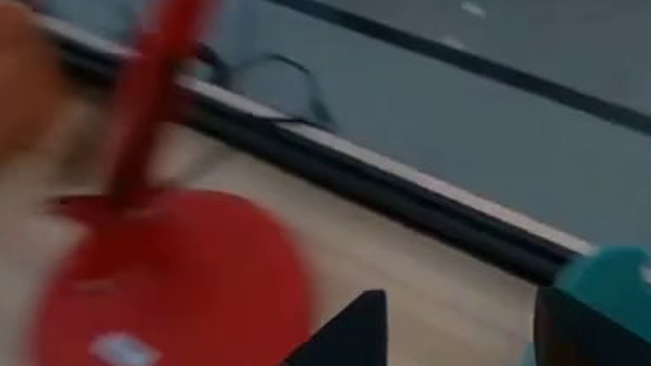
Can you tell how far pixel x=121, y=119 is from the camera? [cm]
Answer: Depth: 24.3 centimeters.
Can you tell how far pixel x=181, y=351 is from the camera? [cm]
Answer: Depth: 27.9 centimeters.
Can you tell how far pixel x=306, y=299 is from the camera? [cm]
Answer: Depth: 29.2 centimeters.
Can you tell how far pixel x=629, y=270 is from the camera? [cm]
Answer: Depth: 23.2 centimeters.
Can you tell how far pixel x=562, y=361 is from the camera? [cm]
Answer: Depth: 8.0 centimeters.
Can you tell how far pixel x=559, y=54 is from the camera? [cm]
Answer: Depth: 157.4 centimeters.
